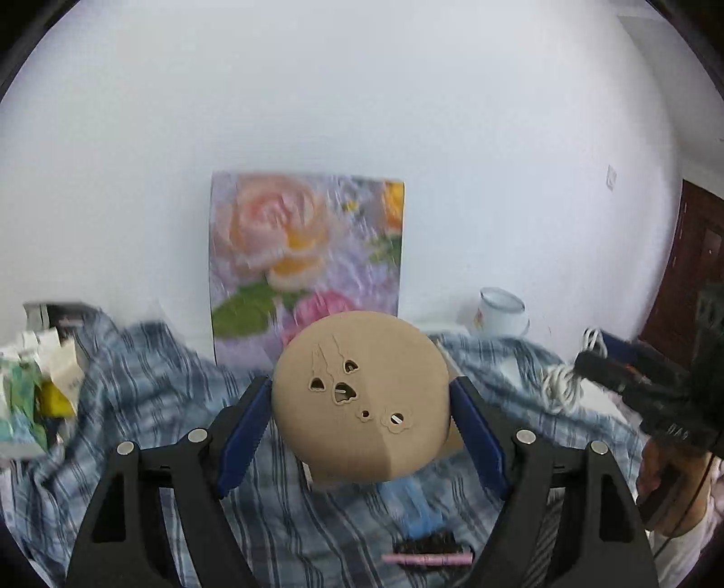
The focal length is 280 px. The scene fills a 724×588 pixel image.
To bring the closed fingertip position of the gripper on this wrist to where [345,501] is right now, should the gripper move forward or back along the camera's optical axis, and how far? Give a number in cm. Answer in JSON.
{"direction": "forward", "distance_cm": 10.6}

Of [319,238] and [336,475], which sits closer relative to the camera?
[336,475]

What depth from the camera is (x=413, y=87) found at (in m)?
0.38

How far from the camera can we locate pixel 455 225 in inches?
21.30

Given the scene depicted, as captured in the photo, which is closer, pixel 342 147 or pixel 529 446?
pixel 529 446

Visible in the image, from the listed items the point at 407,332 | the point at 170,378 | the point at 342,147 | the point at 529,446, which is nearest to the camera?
the point at 529,446

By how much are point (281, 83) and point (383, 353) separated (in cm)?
42.9

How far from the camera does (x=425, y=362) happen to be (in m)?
0.12

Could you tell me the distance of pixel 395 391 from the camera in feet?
0.35

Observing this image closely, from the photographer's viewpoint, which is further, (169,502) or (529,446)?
(169,502)

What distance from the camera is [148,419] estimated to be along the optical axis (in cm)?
25.7

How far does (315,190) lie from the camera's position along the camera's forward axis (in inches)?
14.95

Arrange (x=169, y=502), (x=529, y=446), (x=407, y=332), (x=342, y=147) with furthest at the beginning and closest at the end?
1. (x=342, y=147)
2. (x=169, y=502)
3. (x=407, y=332)
4. (x=529, y=446)

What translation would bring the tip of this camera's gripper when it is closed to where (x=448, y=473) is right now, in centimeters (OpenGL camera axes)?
(10.3, -16.9, -14.9)

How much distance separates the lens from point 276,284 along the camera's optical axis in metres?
0.39

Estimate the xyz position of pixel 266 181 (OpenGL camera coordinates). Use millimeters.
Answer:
(-139, 179, -357)

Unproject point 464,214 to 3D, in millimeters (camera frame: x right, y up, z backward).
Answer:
(216, 192, -537)

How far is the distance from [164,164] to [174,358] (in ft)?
0.98

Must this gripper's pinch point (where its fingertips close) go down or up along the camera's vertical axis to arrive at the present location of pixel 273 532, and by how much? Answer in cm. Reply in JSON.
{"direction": "down", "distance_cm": 18.2}

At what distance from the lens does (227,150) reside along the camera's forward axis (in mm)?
338

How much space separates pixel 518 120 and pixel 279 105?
51.9cm

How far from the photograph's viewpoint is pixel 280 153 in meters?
0.37

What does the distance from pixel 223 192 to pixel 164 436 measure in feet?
1.11

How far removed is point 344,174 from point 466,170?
25.6cm

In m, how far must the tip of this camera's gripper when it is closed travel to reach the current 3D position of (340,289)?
0.30

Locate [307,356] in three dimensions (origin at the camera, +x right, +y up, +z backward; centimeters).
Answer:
(-2.3, -2.2, -11.6)

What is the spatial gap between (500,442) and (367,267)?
1.221 feet
